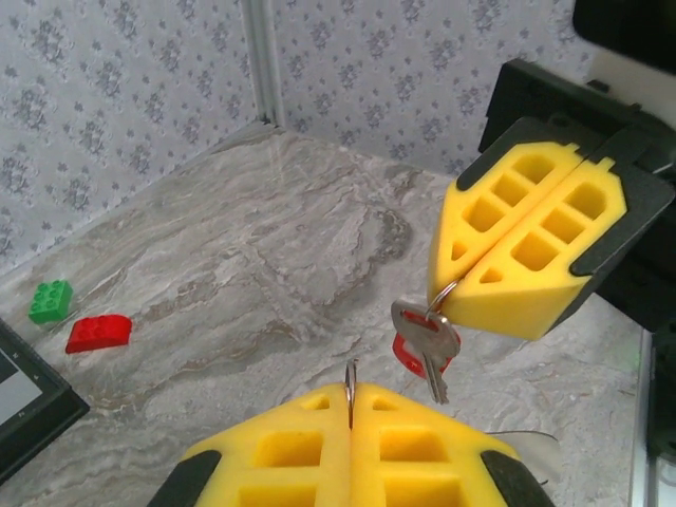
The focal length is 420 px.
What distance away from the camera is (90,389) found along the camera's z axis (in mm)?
415

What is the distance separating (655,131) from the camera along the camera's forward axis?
131 millimetres

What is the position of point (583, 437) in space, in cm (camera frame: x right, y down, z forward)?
(22.0, 16.8, 37.5)

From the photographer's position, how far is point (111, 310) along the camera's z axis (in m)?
0.491

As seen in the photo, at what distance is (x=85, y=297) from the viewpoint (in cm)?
50.6

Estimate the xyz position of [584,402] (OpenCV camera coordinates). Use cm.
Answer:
(23.5, 14.5, 39.9)

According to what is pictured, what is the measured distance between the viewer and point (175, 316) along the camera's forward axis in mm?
483

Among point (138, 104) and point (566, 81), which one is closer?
point (566, 81)

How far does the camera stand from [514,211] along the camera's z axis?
127 millimetres

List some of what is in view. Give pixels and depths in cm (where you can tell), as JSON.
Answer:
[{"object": "keys", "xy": [425, 336], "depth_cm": 13.8}, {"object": "keyring", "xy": [350, 378]}]

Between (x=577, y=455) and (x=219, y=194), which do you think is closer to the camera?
(x=577, y=455)

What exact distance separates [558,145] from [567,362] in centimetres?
37.3

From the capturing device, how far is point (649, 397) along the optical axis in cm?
40.2

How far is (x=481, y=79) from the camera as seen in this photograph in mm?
655

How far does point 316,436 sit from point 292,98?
885 millimetres

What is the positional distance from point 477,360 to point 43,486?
0.415 m

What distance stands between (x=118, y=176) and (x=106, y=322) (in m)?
0.303

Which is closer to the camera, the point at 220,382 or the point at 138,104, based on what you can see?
the point at 220,382
